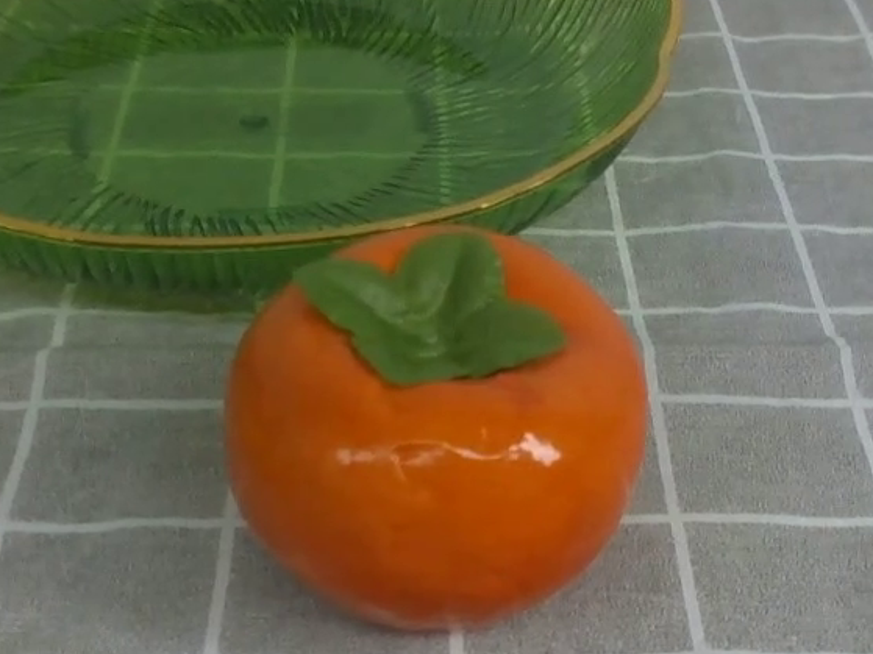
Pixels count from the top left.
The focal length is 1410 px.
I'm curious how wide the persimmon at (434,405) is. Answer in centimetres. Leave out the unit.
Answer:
7.8
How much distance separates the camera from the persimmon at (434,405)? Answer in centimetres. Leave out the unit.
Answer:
24.5
